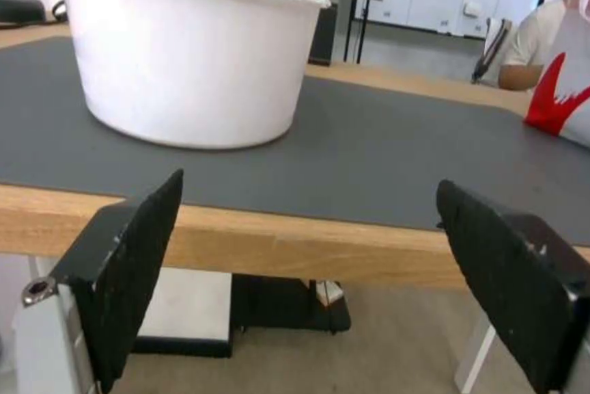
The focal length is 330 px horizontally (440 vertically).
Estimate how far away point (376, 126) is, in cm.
39.7
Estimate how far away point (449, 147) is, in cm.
37.4
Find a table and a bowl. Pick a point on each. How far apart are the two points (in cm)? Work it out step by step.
Table: at (283, 245), depth ≈ 20.4 cm
Bowl: at (188, 59), depth ≈ 22.8 cm
Difference across the image ≈ 11.3 cm
Depth difference = 22.8 − 20.4 = 2.4 cm
Total distance = √(difference across the image² + depth difference²) = √(11.3² + 2.4²) = 11.6 cm
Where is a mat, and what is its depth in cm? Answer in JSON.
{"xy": [379, 155], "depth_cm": 31.9}
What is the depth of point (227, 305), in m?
1.085
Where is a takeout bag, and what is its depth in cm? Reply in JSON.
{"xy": [580, 100], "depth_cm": 45.0}
